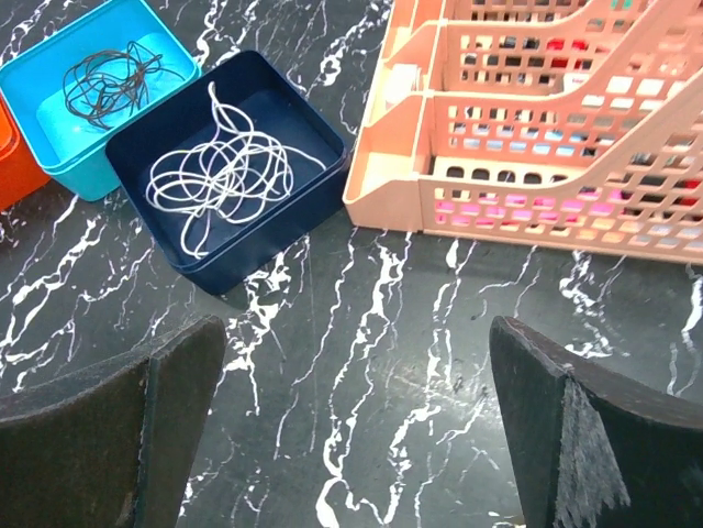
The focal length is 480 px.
In the depth comparison of the spot at (29, 410) and the spot at (422, 191), the closer one is the spot at (29, 410).
Relative to the camera, the spot at (231, 486) sits at a depth of 38.0 cm.
The camera's distance to the spot at (436, 356) comes out to 38.8 cm.
The spot at (422, 191) and the spot at (29, 410) are 32.3 cm apart.
The camera sees the spot at (109, 113) at a depth of 56.4 cm.
By my estimate, the spot at (677, 249) is 36.5 cm from the camera.
In camera coordinates, the spot at (346, 87) has a depth of 52.0 cm.
